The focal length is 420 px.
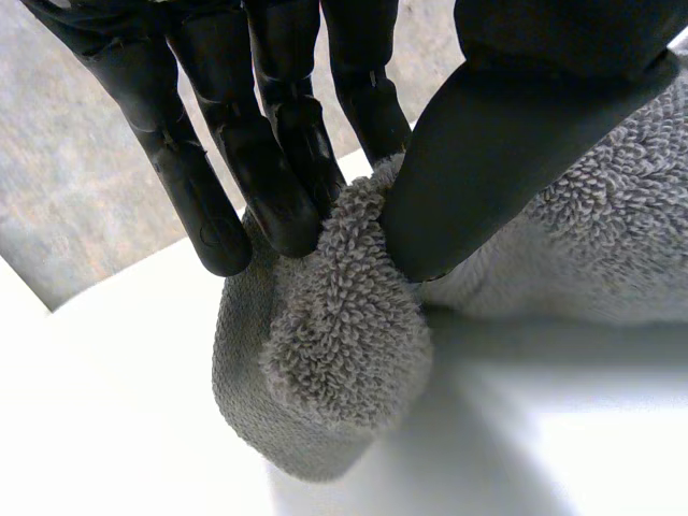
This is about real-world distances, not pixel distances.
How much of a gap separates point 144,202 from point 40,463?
1.344ft

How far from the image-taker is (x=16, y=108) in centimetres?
52.7

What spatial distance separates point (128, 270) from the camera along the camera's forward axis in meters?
0.61

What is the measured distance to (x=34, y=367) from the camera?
1.424ft

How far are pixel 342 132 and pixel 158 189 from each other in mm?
284

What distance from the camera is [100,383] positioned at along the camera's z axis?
0.33m

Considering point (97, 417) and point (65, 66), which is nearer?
point (97, 417)

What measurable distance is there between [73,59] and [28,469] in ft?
1.60

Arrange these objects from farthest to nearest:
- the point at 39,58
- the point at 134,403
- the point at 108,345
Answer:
the point at 39,58
the point at 108,345
the point at 134,403

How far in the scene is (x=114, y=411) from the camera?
0.938 ft

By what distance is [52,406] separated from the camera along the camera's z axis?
0.33 m

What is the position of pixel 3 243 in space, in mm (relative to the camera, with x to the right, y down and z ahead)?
(-467, -25, 572)

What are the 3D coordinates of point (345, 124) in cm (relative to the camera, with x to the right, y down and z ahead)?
(0.1, -21.1, 64.6)

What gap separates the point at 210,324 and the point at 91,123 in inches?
15.42

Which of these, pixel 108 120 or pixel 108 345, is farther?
pixel 108 120

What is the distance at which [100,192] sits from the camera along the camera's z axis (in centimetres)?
58.5

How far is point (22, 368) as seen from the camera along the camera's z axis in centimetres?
44.8

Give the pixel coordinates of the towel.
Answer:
(344, 356)
